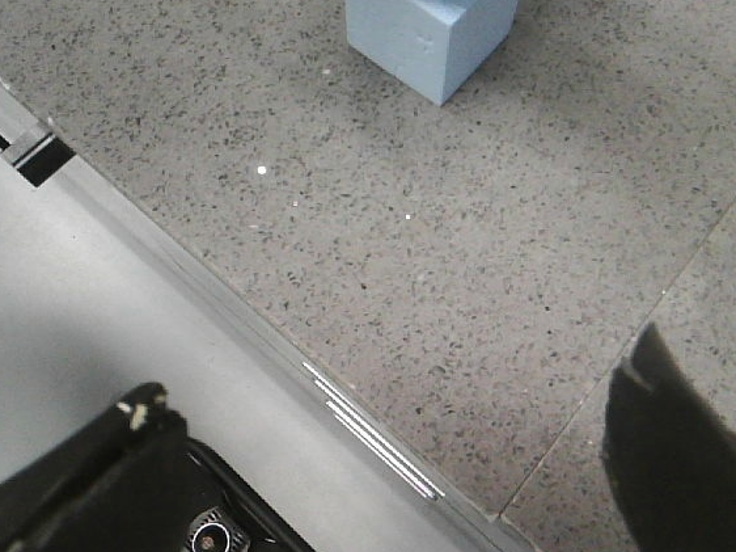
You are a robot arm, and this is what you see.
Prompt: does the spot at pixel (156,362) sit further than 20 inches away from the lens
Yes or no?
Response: yes

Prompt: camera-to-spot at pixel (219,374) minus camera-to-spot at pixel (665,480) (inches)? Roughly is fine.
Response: 43

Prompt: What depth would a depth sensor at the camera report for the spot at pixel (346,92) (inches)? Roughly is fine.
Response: 13

